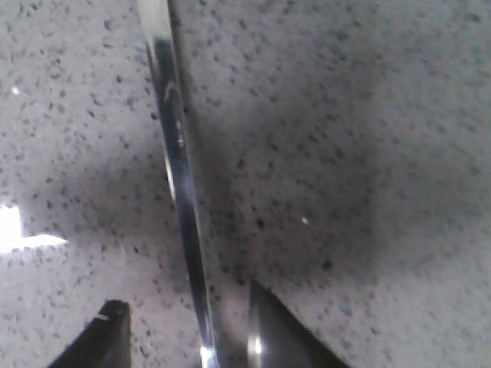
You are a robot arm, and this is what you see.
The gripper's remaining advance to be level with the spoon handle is 1.9 in.
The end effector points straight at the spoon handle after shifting 0.5 in left and 3.0 in up.
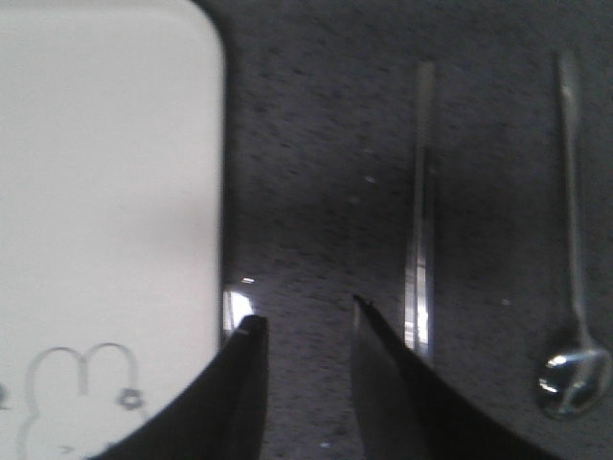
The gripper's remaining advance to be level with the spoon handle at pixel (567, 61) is 5.5 in.
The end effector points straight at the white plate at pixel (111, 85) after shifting 3.5 in left and 2.1 in up.
